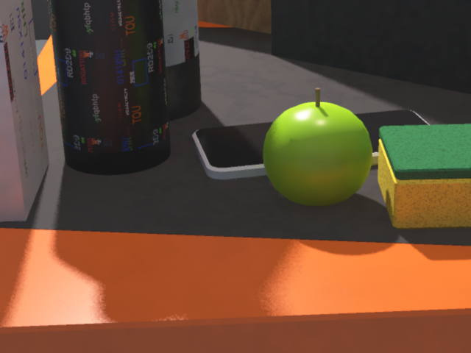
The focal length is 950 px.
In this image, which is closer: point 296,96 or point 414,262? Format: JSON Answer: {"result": "point 414,262"}
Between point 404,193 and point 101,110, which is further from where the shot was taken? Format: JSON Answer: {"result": "point 101,110"}
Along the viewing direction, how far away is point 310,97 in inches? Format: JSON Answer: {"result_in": 28.0}
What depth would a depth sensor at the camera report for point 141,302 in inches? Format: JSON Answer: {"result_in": 17.4}
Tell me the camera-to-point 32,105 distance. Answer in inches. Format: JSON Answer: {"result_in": 21.8}
